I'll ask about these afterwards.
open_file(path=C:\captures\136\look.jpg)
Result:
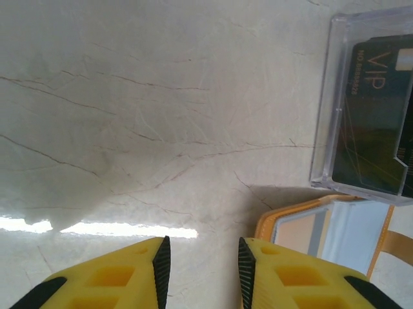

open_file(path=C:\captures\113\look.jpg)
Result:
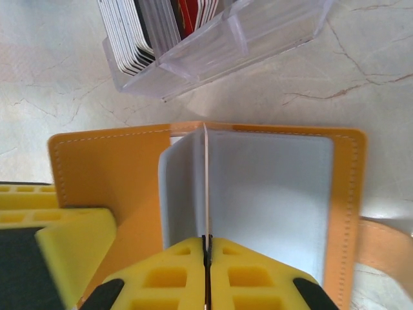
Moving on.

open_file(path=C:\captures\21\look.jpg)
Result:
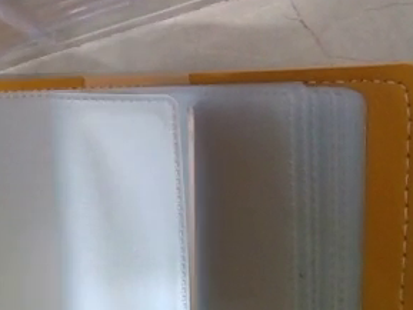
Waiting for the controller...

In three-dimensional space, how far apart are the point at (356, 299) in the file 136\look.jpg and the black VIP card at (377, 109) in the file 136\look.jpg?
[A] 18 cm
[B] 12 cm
B

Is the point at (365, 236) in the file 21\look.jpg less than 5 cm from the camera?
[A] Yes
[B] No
B

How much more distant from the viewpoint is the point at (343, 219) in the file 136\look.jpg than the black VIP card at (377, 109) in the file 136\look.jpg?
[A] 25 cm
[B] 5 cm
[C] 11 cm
B

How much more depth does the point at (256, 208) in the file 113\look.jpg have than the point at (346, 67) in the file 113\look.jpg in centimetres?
3 cm

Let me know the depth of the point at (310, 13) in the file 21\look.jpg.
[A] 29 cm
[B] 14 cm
B

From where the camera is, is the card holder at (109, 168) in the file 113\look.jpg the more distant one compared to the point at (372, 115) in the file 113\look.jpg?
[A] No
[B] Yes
B

